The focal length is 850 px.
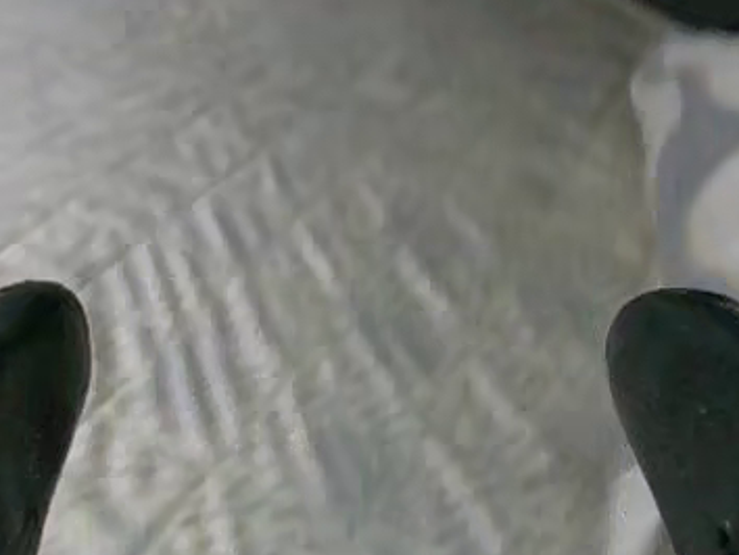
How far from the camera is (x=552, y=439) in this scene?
1.900 ft

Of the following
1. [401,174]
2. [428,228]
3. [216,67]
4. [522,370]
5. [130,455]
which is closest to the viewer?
[130,455]

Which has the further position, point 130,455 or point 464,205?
point 464,205

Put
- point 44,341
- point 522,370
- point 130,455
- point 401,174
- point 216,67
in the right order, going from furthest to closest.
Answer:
point 216,67 > point 401,174 > point 522,370 > point 130,455 > point 44,341

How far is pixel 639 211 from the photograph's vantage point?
2.668 ft

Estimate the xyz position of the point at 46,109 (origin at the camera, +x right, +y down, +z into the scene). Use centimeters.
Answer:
(-34.9, -18.2, 89.6)

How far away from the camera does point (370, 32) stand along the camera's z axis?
111.4cm

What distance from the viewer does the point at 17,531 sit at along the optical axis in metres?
0.08

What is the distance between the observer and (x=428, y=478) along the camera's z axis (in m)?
0.54

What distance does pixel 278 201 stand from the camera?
786 mm

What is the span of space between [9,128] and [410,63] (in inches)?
18.60

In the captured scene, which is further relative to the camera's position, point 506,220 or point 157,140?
point 157,140

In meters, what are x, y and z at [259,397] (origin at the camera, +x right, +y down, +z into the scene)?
(-0.076, 0.083, 0.587)

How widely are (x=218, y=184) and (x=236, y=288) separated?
16.0 centimetres

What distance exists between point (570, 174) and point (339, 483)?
1.493 feet

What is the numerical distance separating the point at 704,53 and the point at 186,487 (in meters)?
0.60

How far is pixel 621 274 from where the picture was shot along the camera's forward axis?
735 millimetres

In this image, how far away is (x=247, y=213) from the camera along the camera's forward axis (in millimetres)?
764

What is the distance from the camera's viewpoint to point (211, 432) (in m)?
0.56

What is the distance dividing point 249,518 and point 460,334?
228 mm

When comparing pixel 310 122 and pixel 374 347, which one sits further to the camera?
pixel 310 122

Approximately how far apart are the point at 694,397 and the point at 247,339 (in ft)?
1.85

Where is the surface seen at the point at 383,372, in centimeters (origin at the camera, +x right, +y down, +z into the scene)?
(0.9, 6.8, 61.6)
